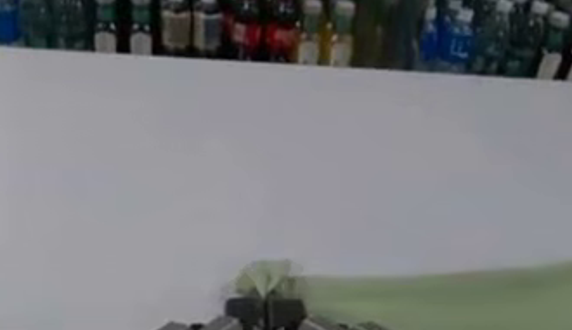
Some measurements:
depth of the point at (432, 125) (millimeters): 379
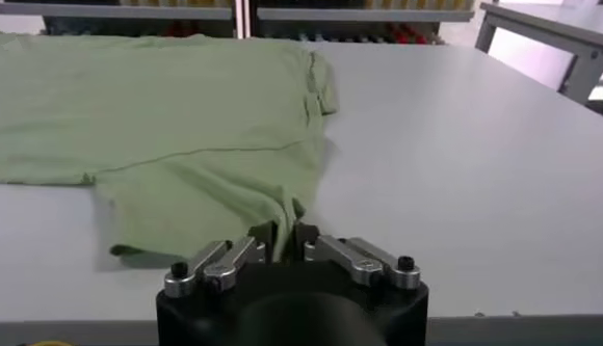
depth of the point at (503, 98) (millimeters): 469
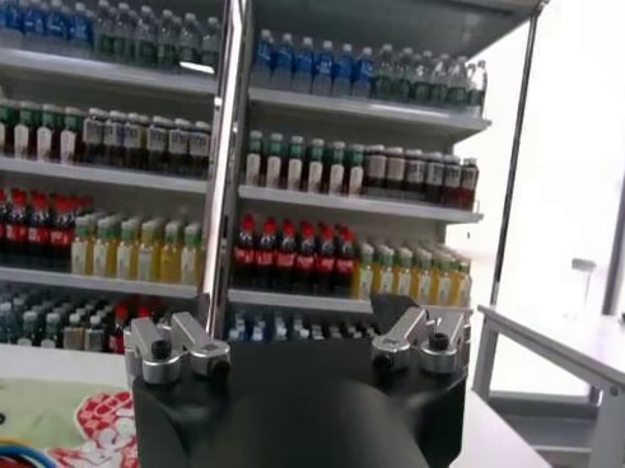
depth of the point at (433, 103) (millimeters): 1598
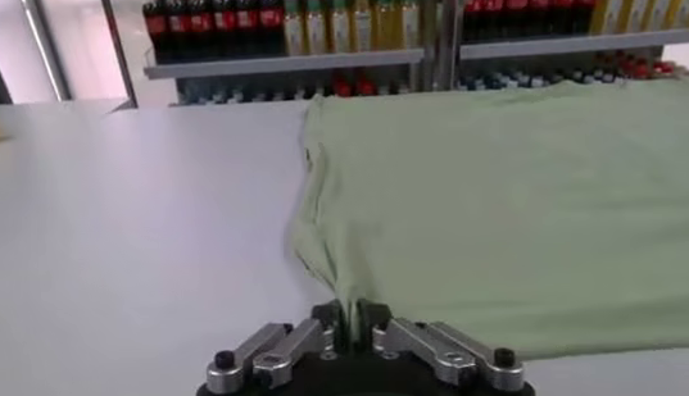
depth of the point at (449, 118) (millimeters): 504
